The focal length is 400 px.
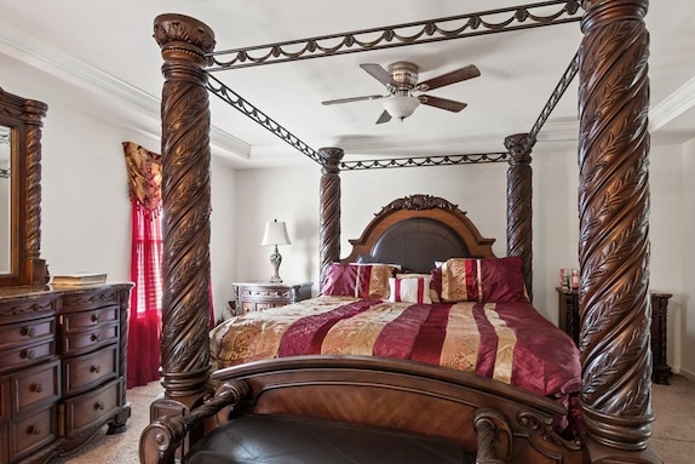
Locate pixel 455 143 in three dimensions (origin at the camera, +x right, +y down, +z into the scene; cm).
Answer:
(118, -96, 428)

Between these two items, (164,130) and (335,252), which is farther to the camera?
(335,252)

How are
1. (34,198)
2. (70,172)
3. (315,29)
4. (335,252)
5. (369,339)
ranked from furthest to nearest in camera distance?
(335,252) → (70,172) → (34,198) → (315,29) → (369,339)

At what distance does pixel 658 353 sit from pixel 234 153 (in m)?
4.80

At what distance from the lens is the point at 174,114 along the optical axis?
177 centimetres

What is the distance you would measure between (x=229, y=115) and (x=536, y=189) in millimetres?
3379

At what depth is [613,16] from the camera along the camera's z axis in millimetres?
1284

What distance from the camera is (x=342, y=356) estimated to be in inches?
70.0

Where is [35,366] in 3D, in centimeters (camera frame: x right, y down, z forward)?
(-172, 74, 223)

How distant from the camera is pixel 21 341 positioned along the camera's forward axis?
215cm

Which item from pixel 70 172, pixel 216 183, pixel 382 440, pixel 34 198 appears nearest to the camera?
pixel 382 440

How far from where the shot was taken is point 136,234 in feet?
12.4

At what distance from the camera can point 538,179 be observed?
4419mm

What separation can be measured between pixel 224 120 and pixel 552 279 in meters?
3.86

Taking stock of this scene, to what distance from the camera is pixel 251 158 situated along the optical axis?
4956 millimetres

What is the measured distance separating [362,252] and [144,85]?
97.4 inches

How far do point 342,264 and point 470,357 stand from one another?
2.12 m

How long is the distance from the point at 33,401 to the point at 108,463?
1.86ft

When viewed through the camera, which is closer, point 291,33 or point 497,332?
point 497,332

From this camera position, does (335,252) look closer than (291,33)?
No

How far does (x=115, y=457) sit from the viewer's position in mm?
2462

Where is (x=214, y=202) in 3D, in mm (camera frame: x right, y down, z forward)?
(-1650, -363, 4991)

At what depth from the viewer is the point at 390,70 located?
2.65 meters
